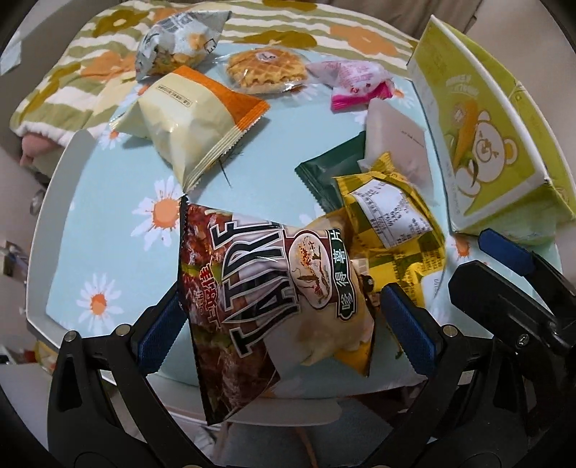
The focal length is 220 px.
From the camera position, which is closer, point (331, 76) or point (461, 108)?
point (461, 108)

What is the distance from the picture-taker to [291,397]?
119mm

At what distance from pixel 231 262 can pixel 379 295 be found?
0.08 meters

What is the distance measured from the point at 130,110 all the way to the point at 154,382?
21.3 cm

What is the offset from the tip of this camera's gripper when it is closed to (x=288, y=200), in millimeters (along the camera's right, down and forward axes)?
(0, -51, 43)

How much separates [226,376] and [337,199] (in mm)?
145

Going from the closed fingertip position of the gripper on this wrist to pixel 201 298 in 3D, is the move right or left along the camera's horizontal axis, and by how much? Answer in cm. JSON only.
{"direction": "left", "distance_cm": 3.6}

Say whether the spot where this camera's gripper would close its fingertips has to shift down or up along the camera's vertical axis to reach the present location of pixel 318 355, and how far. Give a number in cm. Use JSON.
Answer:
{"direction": "down", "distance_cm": 3.0}

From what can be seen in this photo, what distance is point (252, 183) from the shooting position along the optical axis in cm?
17.5

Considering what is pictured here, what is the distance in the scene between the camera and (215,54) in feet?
0.77

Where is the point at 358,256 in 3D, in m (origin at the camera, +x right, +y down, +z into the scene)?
(0.038, 0.019, 0.116)

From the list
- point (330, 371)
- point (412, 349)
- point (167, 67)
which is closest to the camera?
point (412, 349)

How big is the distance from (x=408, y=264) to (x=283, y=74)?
20.7 cm

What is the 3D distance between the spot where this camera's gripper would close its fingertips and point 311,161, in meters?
0.10

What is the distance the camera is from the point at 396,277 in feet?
0.37

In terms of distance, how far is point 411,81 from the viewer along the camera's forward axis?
0.27m

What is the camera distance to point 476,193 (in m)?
0.15

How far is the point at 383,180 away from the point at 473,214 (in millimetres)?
129

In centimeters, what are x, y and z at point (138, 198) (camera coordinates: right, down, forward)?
(-13.0, -2.0, 15.9)

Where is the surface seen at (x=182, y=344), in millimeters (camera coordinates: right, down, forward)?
(-75, 87, 125)

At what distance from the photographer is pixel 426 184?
165 mm

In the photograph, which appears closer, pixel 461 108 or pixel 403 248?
pixel 403 248

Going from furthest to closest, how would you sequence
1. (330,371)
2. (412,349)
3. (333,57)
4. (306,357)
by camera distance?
(333,57)
(330,371)
(306,357)
(412,349)

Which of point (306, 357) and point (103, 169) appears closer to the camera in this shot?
point (306, 357)

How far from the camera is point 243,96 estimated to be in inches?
6.47

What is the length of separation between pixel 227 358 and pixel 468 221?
0.723 ft

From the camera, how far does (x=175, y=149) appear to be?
0.14m
